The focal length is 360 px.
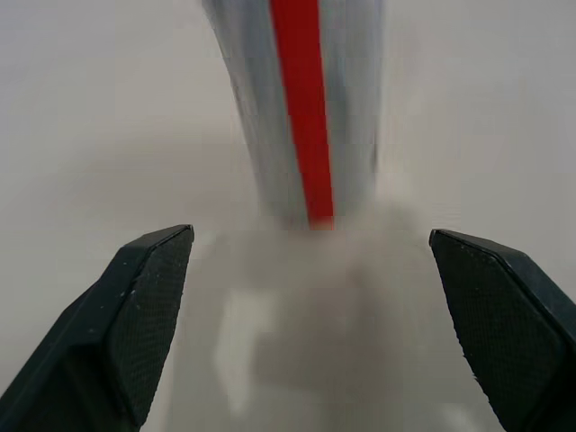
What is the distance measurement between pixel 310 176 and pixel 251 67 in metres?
0.033

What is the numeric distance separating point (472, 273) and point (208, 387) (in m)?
0.081

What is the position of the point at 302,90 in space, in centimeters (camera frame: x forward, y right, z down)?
(7.8, 0.4, -2.8)

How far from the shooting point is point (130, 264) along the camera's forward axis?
0.071 metres

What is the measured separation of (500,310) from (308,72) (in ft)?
0.205

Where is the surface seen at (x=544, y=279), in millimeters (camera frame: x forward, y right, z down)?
(67, 49, 12)

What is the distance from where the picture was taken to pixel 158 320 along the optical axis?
0.076 m

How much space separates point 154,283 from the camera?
0.074 m

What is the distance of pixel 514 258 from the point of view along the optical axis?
0.073 metres

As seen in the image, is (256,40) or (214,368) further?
(214,368)

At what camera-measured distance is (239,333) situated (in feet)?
0.371

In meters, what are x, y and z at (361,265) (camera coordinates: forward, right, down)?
(0.114, 0.024, 0.015)

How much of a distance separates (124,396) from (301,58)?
0.073 m

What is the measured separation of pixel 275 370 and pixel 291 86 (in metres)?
0.080

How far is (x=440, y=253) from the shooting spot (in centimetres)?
9.7

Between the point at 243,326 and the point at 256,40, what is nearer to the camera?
the point at 256,40

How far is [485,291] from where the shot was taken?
0.075 meters

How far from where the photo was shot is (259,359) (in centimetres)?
10.9

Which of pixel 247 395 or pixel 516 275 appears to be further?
pixel 247 395

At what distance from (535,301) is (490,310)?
1.2 cm

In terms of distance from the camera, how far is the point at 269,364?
0.353 ft
